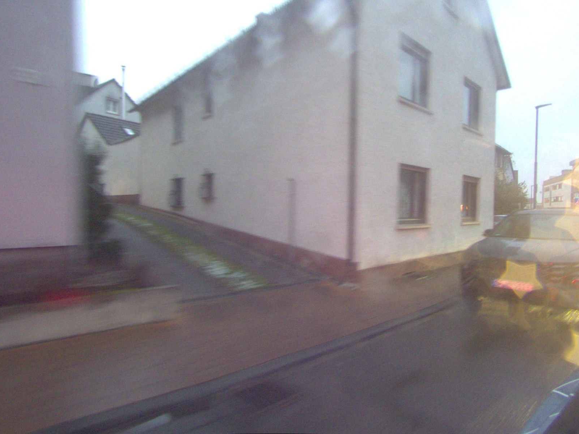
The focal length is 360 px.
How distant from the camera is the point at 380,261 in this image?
7411 millimetres

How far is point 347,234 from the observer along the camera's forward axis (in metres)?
7.21

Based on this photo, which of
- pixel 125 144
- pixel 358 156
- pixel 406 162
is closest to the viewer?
pixel 358 156

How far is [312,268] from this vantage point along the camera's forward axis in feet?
24.7

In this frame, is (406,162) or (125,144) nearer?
(406,162)

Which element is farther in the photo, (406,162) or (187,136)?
(187,136)

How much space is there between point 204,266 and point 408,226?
14.8 feet

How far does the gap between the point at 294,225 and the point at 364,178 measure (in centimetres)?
215

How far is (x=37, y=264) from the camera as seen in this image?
3.66 m

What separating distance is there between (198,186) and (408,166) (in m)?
7.14

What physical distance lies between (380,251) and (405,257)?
3.67ft

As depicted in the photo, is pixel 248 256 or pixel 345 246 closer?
pixel 345 246

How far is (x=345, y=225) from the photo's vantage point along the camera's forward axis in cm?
726

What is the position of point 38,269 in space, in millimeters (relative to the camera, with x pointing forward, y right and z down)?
(3626, -2599, 523)

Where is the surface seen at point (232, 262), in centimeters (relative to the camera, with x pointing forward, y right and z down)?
(754, -121, 92)

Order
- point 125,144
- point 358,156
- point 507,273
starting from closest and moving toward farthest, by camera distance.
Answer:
1. point 507,273
2. point 358,156
3. point 125,144

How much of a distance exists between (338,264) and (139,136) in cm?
1326

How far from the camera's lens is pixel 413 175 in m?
8.72

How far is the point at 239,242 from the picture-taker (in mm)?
9560

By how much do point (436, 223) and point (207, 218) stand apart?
695cm

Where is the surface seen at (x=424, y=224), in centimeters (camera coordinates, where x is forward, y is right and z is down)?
(868, 321, 17)

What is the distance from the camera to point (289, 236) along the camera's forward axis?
8.61 m

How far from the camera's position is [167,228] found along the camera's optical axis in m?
10.4
